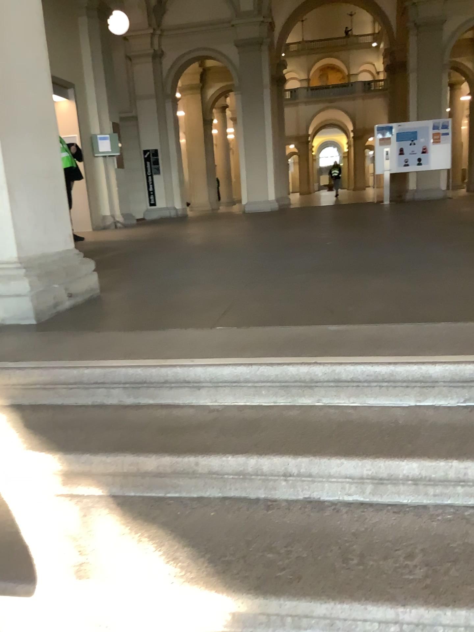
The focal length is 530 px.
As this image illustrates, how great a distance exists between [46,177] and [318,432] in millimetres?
1915

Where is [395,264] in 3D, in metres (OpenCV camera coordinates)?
(1.00, -0.28, 3.32)

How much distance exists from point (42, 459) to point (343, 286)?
5.59ft

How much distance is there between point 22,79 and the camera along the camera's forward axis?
2.46 meters

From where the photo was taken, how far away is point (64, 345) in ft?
6.43

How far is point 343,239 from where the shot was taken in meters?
4.69

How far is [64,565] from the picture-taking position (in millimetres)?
1253

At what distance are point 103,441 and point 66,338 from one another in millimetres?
681

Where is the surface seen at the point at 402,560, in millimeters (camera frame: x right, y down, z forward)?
(373, 562, 1179)

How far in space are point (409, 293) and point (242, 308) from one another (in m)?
0.79

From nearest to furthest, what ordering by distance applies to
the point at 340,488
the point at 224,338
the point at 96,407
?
the point at 340,488 → the point at 96,407 → the point at 224,338

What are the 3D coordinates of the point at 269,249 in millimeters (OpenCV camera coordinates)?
(274, -493, 4352)

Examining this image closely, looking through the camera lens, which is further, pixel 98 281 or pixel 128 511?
pixel 98 281

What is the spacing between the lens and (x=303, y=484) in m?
1.38

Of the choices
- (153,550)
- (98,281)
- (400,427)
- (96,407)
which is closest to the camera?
(153,550)

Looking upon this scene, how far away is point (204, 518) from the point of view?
136cm

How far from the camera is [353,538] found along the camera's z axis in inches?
49.5

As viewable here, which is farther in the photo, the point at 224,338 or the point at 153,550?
the point at 224,338

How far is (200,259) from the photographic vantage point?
161 inches

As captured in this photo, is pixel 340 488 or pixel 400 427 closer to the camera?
pixel 340 488

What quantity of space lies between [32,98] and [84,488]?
1910 millimetres

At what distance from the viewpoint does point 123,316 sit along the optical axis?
94.9 inches

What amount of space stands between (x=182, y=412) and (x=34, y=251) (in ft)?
4.31
